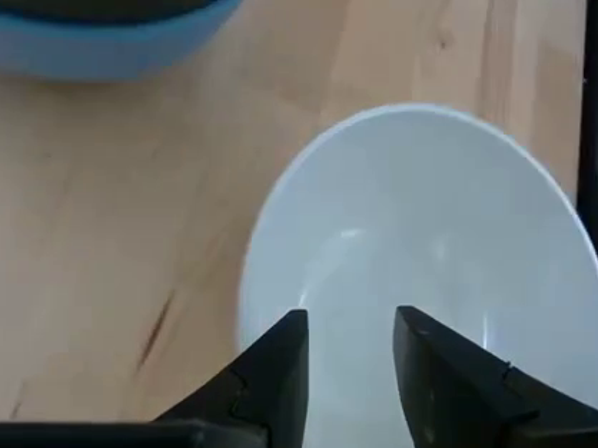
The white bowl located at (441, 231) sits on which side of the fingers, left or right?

right

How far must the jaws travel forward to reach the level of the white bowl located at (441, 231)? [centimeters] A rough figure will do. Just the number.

11

